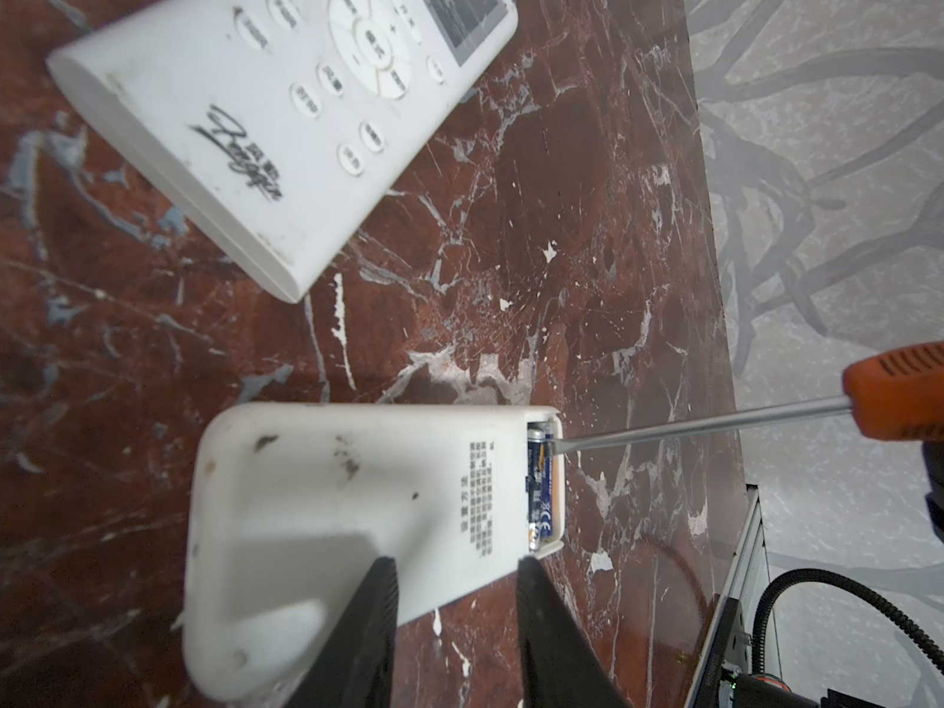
gripper to the face-down remote at (332, 493) move?? left right up down fwd back
(in cm)
left 2.7 / up 2.2 / forward 0.6
How far to the side of the end effector does the batteries at (543, 486) lie? (in cm)
right 3.4
Fingertips: closer than 5 cm to the screwdriver at (906, 394)? Write 1 for yes and 0 for no.
0
What's the approach-axis offset to the batteries at (543, 486) from the fingertips? (in cm) Leave out the unit.
5.0
